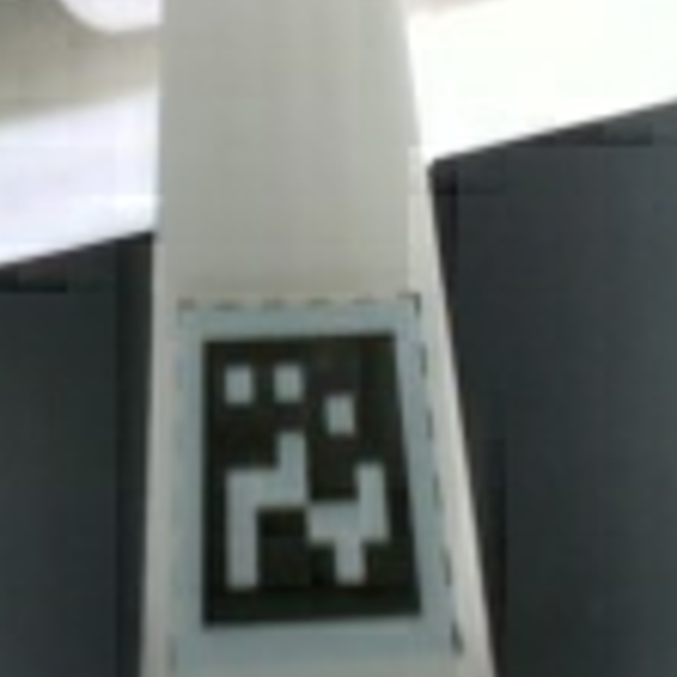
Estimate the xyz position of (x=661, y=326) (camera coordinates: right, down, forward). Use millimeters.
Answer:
(86, -2, 265)

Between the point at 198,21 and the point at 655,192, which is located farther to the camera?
the point at 655,192

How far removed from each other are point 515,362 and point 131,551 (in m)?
0.12

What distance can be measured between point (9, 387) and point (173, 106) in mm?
171

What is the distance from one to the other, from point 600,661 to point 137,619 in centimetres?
15.6

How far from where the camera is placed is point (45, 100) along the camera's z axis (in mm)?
182

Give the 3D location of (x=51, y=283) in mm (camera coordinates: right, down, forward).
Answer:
(-72, -8, 238)

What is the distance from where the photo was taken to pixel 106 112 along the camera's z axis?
182 mm

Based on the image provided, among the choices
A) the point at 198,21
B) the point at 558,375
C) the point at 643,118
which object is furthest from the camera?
the point at 558,375

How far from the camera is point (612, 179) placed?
0.24 metres

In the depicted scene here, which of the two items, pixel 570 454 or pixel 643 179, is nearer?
pixel 643 179

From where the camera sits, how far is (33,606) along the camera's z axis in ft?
0.96

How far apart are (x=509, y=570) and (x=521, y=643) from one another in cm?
2.5

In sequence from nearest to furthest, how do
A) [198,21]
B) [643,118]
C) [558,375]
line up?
[198,21] → [643,118] → [558,375]

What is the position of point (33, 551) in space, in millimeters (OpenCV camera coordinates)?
(-91, 36, 281)

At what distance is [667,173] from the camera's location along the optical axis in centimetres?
24.2

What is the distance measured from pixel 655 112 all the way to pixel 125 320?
0.435ft

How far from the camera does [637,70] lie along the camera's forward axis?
0.19 metres

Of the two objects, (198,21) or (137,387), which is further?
(137,387)

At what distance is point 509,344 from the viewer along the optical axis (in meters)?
0.26

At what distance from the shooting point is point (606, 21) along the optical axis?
0.604 feet

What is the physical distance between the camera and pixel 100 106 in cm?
18.2
